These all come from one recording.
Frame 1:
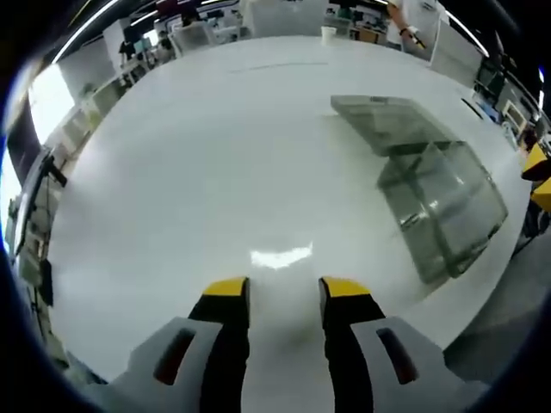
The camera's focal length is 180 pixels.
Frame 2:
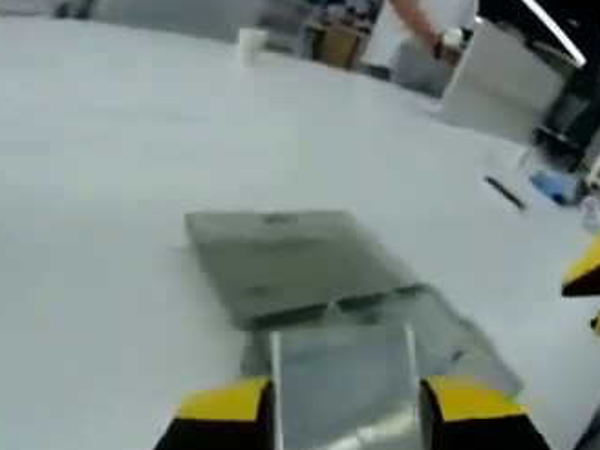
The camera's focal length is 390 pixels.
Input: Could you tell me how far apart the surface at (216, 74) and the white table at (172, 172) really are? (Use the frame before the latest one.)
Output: 13.1 inches
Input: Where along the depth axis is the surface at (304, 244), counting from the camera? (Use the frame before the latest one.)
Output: 5.6 inches
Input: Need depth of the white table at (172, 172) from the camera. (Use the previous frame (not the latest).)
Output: 7.5 inches
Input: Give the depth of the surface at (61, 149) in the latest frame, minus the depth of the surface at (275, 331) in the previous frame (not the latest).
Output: 9.9 inches
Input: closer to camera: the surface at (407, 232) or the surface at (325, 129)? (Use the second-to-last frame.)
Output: The surface at (407, 232)
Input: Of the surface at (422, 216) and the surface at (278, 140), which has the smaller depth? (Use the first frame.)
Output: The surface at (422, 216)
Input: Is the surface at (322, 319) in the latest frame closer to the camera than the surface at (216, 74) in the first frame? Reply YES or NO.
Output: YES
